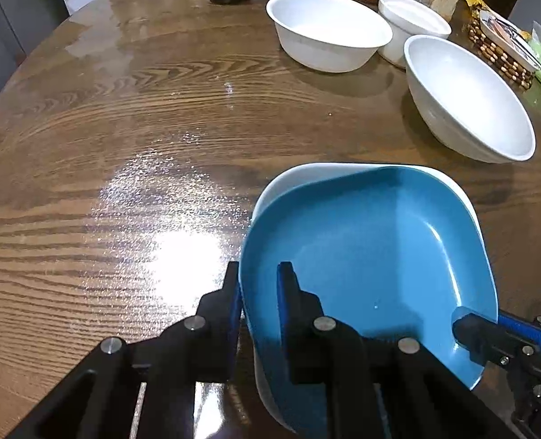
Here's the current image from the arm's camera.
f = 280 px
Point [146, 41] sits 9.4 in from the camera.
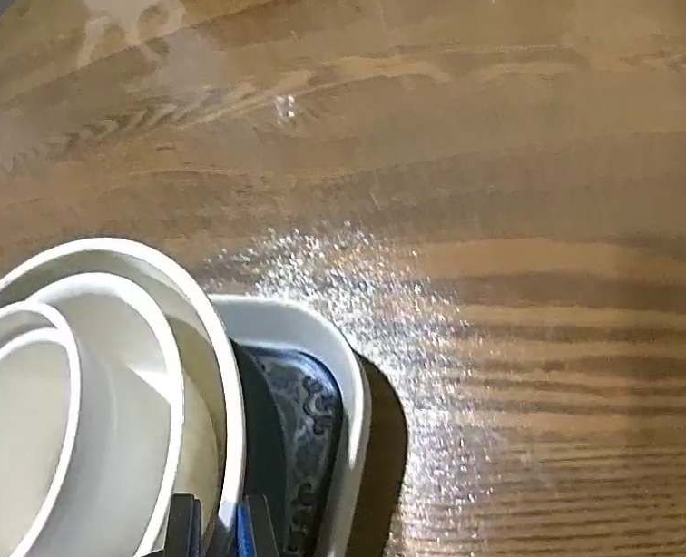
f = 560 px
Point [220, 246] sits 9.6 in from the camera.
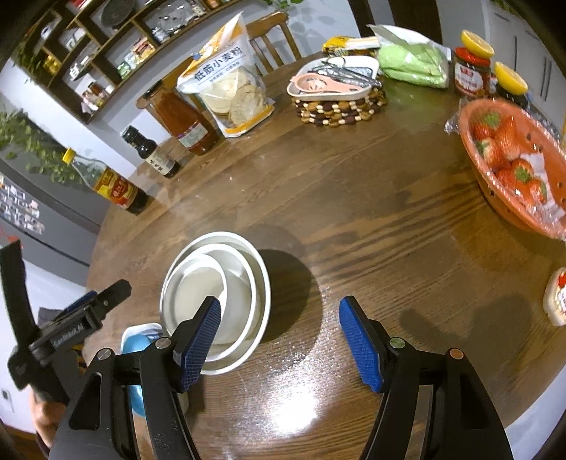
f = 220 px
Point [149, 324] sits 9.7 in from the camera.
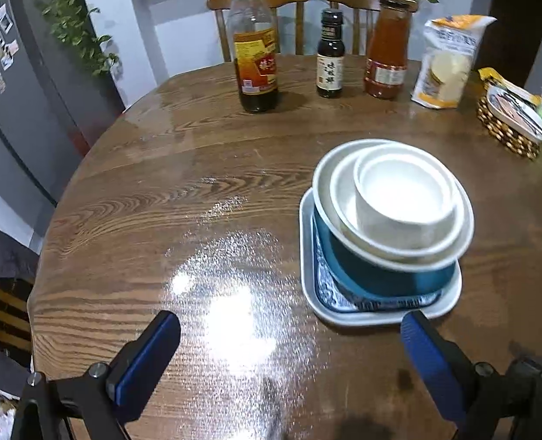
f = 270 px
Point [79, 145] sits 36.8 in from the camera.
